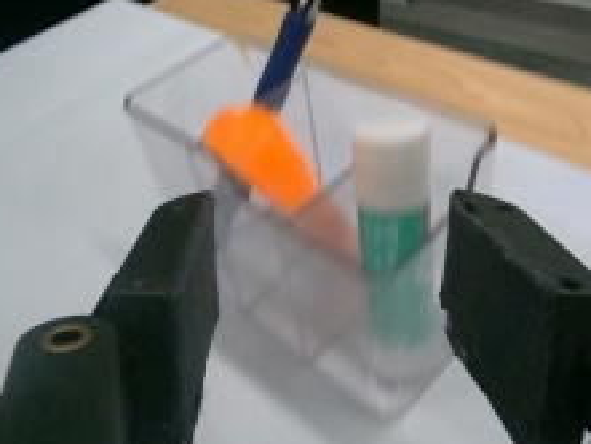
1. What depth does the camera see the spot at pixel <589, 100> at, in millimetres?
373 millimetres
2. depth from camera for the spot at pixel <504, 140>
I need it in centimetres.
32.7 centimetres
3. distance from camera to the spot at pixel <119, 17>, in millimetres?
529 millimetres
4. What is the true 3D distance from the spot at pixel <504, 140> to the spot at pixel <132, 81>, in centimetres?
27.4 centimetres
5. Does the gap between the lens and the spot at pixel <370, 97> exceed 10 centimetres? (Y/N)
Y
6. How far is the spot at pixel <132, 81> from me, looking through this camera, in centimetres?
44.0 centimetres
